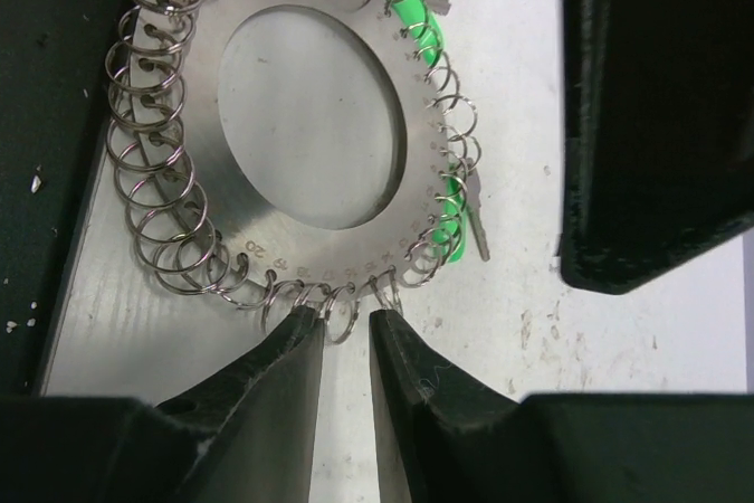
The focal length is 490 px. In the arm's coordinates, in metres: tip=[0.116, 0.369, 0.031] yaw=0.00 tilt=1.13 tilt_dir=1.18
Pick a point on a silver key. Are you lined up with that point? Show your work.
Silver key: pixel (478, 230)
Where the gripper would land, going straight down: (288, 317)
Error right in the picture ≈ 0.111 m
Error up in the picture ≈ 0.044 m
Picture right, in the arm's axes = (cos(yaw), sin(yaw)) = (cos(0.00), sin(0.00)) = (1.000, 0.000)
Picture up, in the arm's axes = (-sin(yaw), cos(yaw)) = (0.000, 1.000)
Move = error right * picture right + error up * picture up = 0.111 * (1.000, 0.000) + 0.044 * (0.000, 1.000) = (0.111, 0.044) m
Goal = tip + move = (0.116, 0.369) + (0.111, 0.044) = (0.227, 0.413) m
Length of the move = sqrt(0.111^2 + 0.044^2) = 0.119 m
Lined up (within 0.02 m)? 0.119 >= 0.02, so no
